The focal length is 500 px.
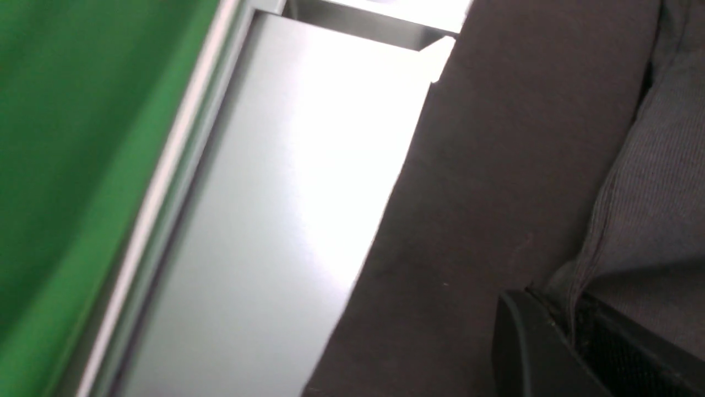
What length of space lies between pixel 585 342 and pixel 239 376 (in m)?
0.155

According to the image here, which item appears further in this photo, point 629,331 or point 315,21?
point 315,21

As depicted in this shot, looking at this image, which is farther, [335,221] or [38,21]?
[335,221]

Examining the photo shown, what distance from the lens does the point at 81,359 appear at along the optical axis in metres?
0.213

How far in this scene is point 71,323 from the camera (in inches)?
8.27

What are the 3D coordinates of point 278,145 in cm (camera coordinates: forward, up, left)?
(22.6, 2.7, 3.5)

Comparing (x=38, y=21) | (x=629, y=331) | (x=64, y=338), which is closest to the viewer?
(x=629, y=331)

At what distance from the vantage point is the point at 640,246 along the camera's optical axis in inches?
5.56

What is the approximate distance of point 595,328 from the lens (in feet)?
0.324

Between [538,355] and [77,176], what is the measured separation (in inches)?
7.19

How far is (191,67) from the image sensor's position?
23.7 centimetres

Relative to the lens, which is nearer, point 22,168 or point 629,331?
point 629,331

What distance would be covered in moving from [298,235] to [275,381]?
0.201ft

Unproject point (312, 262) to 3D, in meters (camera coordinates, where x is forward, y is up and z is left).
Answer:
(0.214, -0.025, 0.018)

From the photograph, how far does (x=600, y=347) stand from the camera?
0.308 feet

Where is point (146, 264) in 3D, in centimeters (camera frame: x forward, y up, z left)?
(22.7, -2.7, 9.5)

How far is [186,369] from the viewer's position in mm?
216

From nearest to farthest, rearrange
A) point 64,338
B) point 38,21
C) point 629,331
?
point 629,331 → point 38,21 → point 64,338

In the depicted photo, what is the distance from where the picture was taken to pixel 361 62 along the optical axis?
0.227 metres

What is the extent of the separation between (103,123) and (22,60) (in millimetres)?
42

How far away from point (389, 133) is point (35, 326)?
164mm

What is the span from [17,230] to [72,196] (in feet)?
0.077

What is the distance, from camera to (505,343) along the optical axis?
0.363ft
